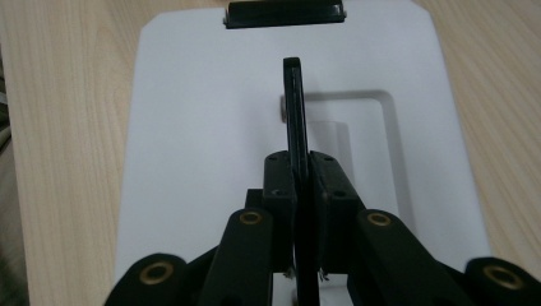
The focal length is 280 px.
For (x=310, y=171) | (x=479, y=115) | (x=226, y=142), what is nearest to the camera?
(x=310, y=171)

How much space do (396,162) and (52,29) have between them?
244 millimetres

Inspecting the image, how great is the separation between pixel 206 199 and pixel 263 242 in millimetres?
80

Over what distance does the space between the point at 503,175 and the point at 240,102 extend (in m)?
0.160

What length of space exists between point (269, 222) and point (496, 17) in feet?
0.757

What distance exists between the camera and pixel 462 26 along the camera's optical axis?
0.628 feet

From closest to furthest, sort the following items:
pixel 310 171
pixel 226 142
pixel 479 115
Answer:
1. pixel 310 171
2. pixel 226 142
3. pixel 479 115

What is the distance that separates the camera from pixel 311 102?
149mm

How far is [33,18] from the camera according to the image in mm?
199

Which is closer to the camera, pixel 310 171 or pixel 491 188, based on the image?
pixel 310 171

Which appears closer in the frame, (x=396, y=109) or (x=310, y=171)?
(x=310, y=171)

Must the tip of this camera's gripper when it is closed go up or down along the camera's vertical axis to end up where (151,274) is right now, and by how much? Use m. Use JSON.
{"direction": "down", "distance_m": 0.018}

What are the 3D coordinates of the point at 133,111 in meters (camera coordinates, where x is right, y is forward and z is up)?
(-0.073, 0.149, 0.022)

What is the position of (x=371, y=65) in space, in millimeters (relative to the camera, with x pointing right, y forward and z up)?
(55, 150, 48)

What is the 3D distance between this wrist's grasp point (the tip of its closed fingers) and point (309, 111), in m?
0.047

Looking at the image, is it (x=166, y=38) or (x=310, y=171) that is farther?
(x=166, y=38)

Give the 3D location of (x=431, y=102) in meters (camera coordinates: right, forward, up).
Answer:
(0.085, 0.144, 0.026)

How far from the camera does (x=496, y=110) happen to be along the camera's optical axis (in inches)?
6.87

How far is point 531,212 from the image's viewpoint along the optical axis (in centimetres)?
15.8

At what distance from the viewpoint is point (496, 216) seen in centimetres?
15.8

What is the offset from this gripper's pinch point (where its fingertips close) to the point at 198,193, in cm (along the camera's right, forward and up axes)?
(-4.4, 2.4, -1.3)

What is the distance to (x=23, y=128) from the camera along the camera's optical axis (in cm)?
17.6

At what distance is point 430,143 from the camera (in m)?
0.138

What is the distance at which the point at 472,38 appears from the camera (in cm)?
18.8

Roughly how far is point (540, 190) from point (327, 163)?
0.155m

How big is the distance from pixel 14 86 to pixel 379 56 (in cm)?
23.4

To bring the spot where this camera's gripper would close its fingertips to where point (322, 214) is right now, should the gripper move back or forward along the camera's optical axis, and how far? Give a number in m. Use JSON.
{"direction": "back", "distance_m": 0.035}
